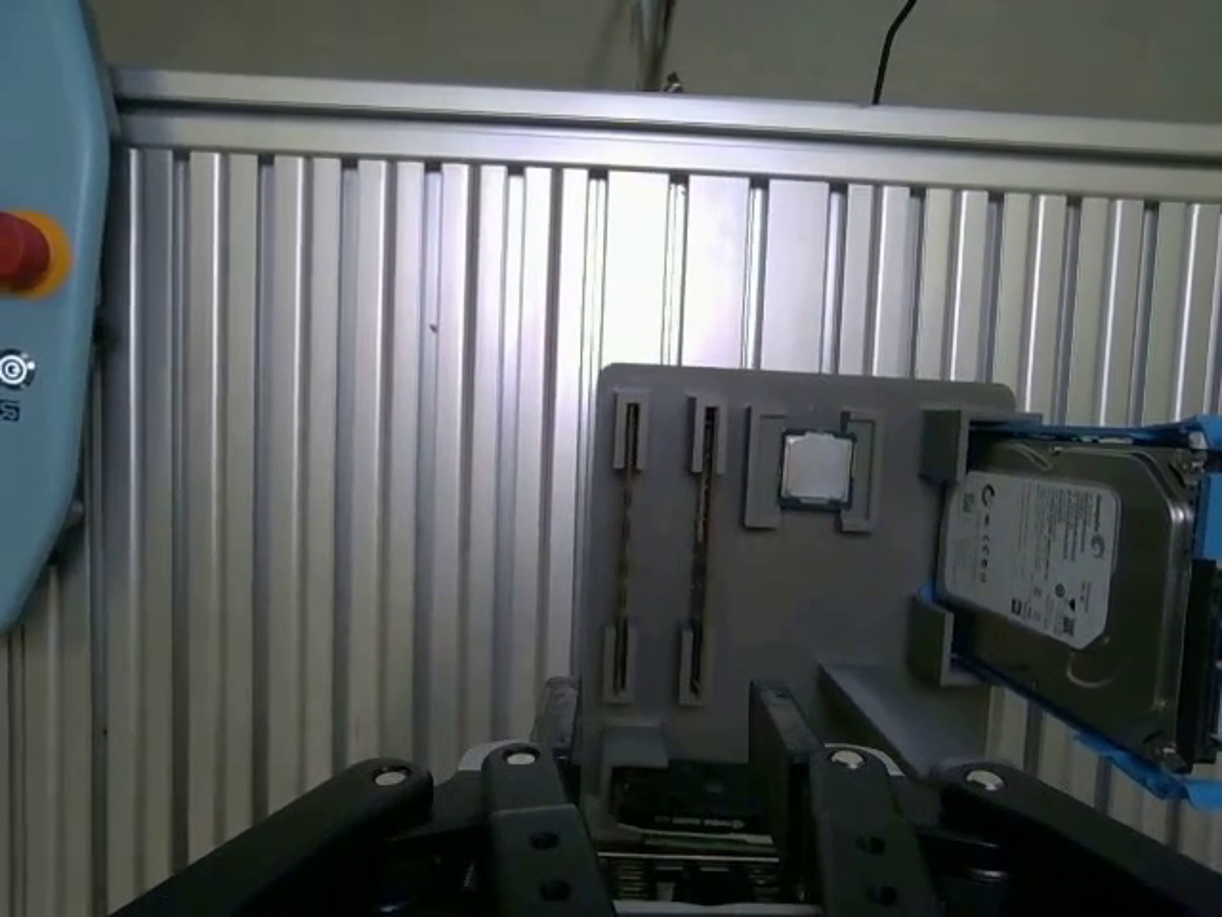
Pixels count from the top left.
**Question:** Taking x to grow rightward, would the offset dx = x_object - x_centre for the silver hard drive be positive or negative? Format: JSON
**Answer:** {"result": "positive"}

**Question:** To put a marker next to the silver hard drive on the side nearest the ram, should it go on the right or left of the silver hard drive in the photo? Format: JSON
**Answer:** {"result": "left"}

